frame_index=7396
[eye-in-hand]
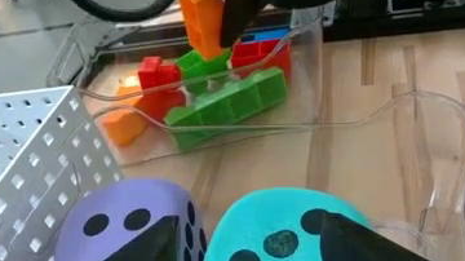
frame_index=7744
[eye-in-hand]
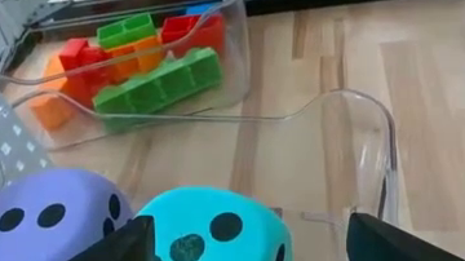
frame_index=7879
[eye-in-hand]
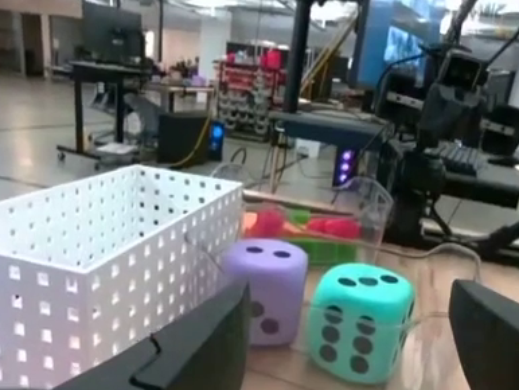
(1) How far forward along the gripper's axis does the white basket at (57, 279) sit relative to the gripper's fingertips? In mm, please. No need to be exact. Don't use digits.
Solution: one hundred thirty-six millimetres
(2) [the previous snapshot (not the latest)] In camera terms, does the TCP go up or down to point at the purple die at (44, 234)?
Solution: down
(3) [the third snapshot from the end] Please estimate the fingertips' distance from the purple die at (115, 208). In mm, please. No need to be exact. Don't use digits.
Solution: one hundred sixty-nine millimetres
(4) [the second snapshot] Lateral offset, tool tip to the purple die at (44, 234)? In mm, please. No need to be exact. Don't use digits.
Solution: one hundred six millimetres to the left
